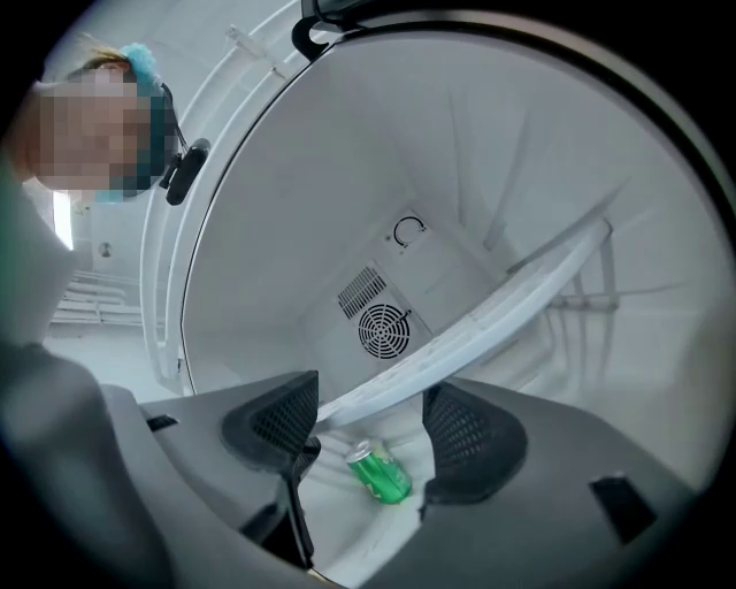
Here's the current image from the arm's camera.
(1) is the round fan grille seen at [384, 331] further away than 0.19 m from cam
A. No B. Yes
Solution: B
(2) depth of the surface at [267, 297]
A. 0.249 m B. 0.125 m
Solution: A
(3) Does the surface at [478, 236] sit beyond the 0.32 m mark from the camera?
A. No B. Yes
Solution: A
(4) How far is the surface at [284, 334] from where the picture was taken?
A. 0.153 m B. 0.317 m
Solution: B
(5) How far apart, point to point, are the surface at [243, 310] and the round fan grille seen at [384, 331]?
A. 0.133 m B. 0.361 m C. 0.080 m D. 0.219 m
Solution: D
